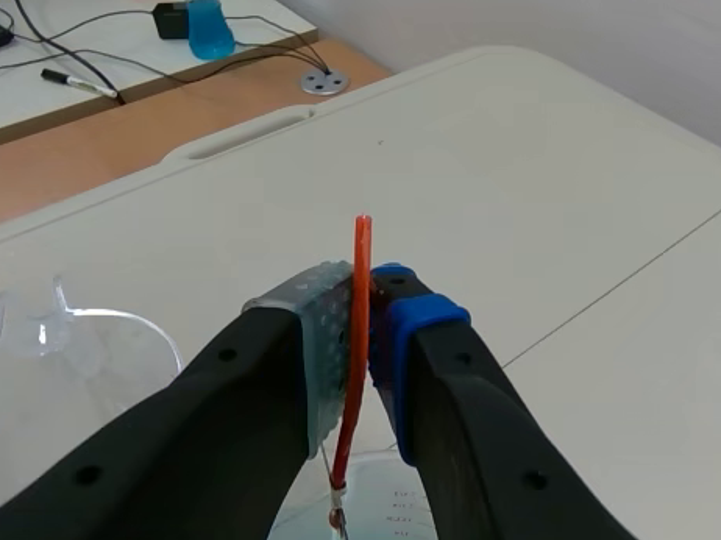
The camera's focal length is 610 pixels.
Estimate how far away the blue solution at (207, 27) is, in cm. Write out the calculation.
Real span ≈ 5.8 cm
Endpoints: (188, 29), (227, 27)
Apparent span = √((227 − 188)² + (29 − 27)²) = 39 px
Depth = focal length × real span / apparent span = 610 × 5.8 / 39 = 90.7 cm
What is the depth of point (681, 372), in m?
0.327
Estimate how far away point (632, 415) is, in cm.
30.8
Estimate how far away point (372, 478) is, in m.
0.202
